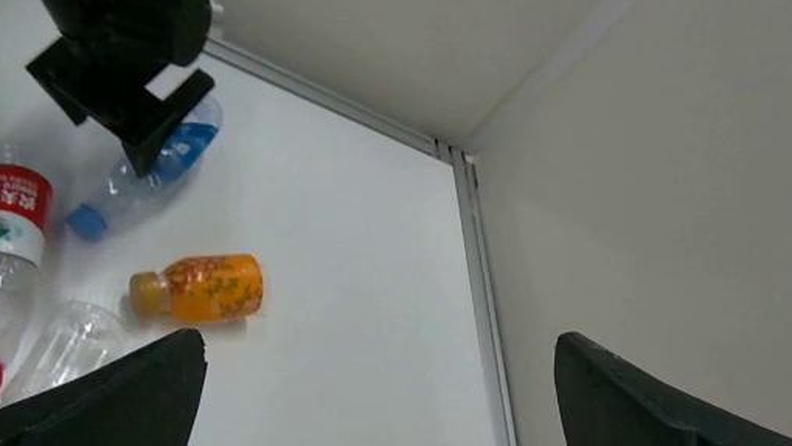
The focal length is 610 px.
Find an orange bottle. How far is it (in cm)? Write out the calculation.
Pixel: (202, 288)
Edge pixels: (131, 293), (263, 286)
Size in the image = sqrt((263 - 131)^2 + (293 - 286)^2) = 132 px
Real size ≈ 12.1 cm
Distance = focal length * real size / size in the image = 610 * 12.1 / 132 = 55.9 cm
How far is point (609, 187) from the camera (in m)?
0.791
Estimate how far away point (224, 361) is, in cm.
60.7
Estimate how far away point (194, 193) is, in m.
0.690
